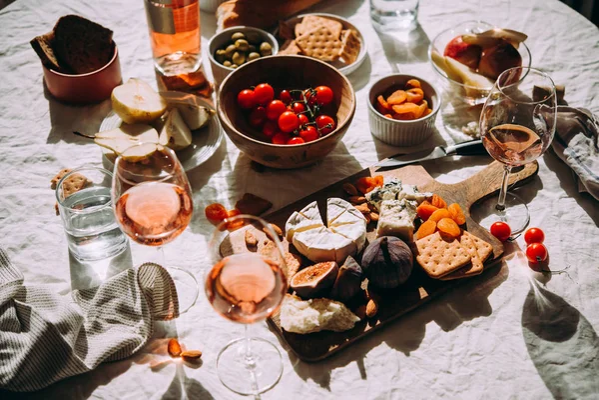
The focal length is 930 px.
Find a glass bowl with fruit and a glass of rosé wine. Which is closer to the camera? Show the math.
Glass bowl with fruit: at (476, 58), depth ~ 127.5 cm
Glass of rosé wine: at (246, 300), depth ~ 91.3 cm
Compare the depths: 91.3 < 127.5
Answer: glass of rosé wine
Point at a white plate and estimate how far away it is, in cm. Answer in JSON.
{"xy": [199, 139], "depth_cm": 121.4}
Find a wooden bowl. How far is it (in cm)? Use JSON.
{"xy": [280, 81], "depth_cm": 123.9}
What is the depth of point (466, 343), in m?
1.028
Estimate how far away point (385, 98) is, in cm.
124.3
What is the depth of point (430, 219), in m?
1.105
